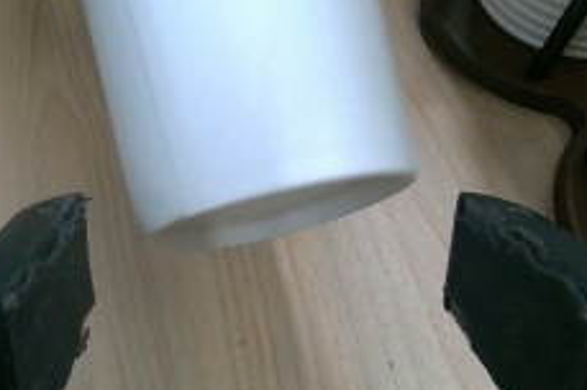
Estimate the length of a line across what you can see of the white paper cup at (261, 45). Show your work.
Actual span ≈ 5.2 cm
Edge pixels: (104, 81), (382, 19)
Apparent span = √((382 − 104)² + (81 − 19)²) = 285 px
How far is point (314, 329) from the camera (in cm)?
17.8
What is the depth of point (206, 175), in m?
0.091
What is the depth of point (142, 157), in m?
0.099
